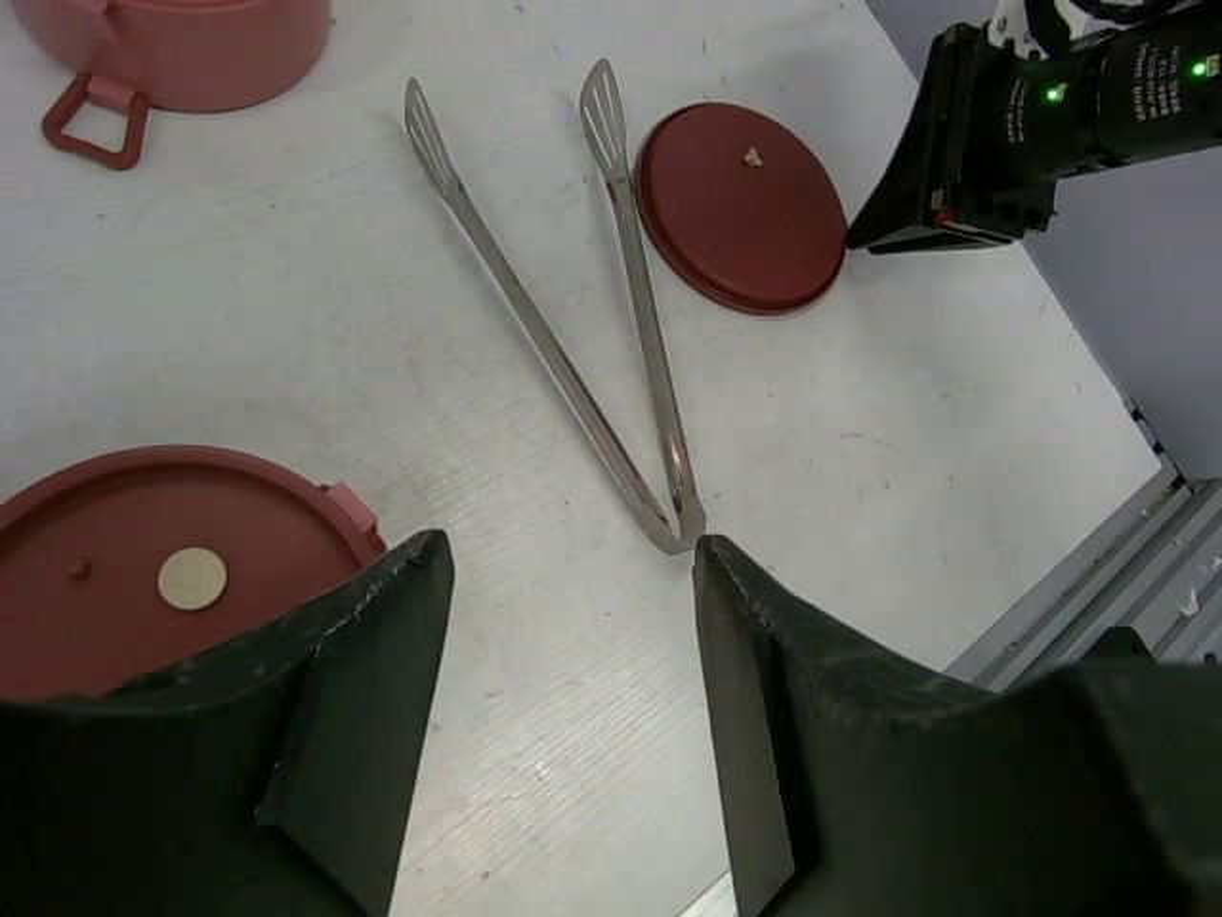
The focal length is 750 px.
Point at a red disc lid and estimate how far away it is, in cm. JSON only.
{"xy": [739, 205], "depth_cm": 44.7}
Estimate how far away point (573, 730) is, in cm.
34.9
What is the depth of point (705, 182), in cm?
44.3
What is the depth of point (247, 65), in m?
0.347
